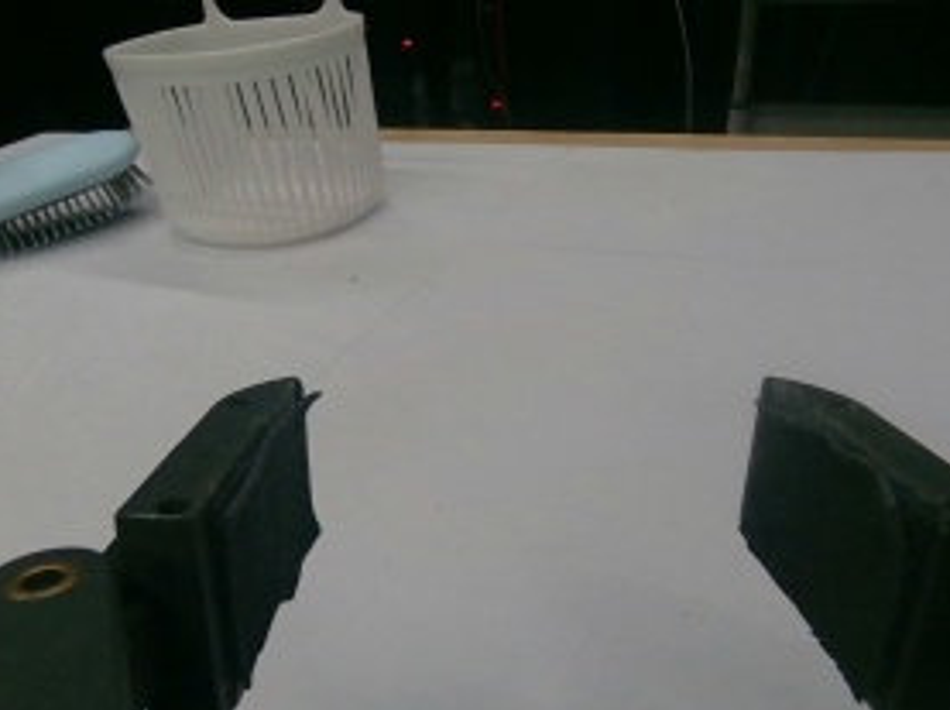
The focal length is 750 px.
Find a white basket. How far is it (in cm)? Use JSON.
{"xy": [245, 90], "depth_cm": 33.2}
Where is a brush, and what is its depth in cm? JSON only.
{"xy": [60, 190], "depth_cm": 41.2}
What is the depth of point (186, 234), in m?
0.399
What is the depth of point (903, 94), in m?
1.459
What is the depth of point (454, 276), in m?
0.330
